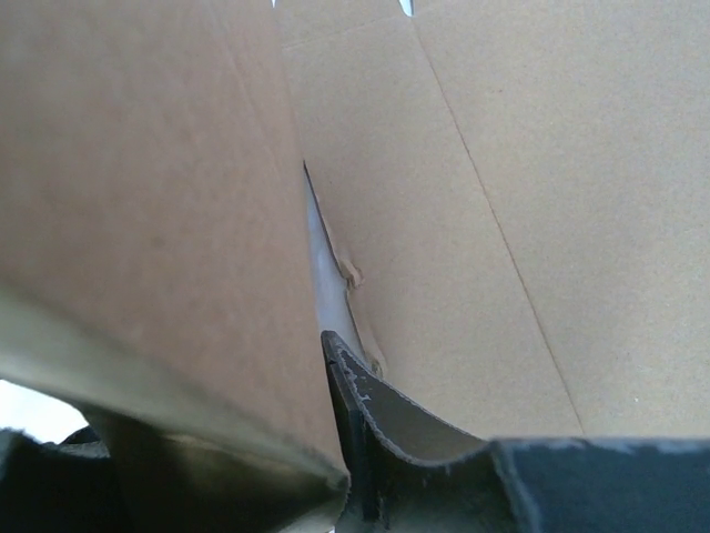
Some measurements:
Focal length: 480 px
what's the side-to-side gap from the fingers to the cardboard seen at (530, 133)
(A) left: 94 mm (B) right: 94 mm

(B)

